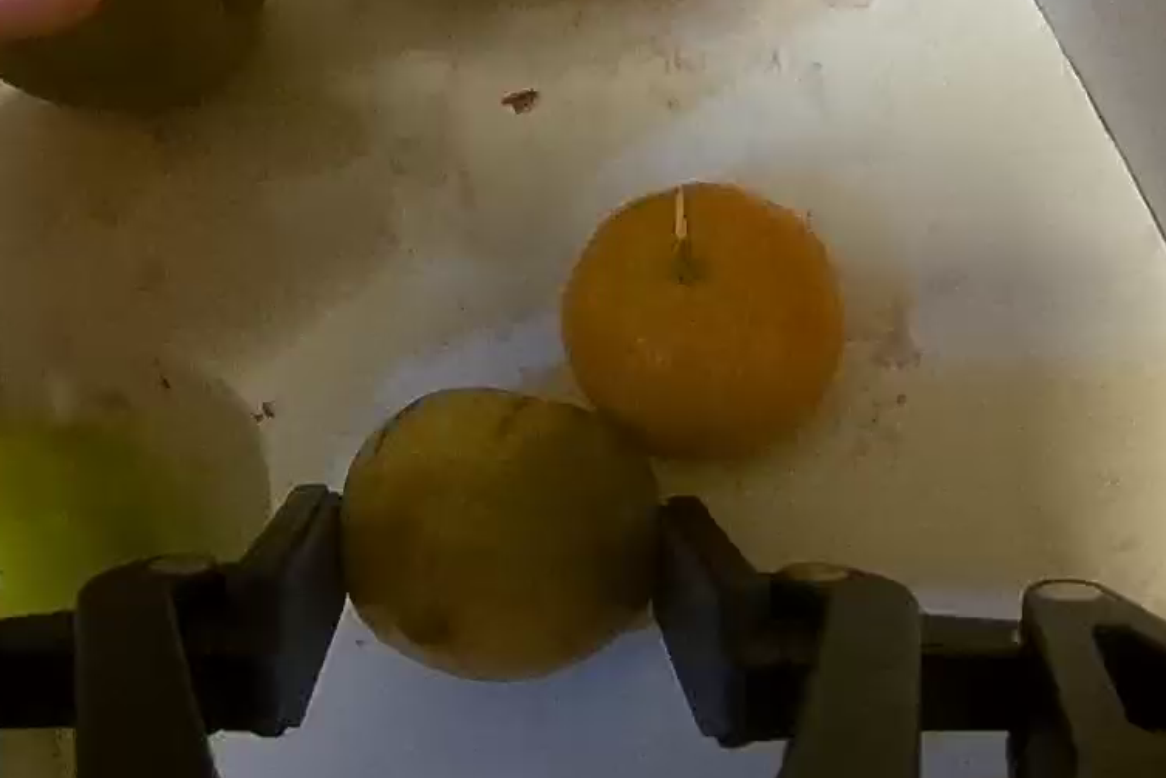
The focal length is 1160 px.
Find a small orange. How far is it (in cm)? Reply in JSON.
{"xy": [698, 319], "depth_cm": 16.3}
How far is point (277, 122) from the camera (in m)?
0.224
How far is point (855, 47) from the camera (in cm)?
20.0
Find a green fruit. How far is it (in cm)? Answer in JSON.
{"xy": [20, 520], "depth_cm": 15.8}
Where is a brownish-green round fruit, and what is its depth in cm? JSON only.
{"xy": [498, 529], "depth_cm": 11.9}
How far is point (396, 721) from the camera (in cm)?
17.8
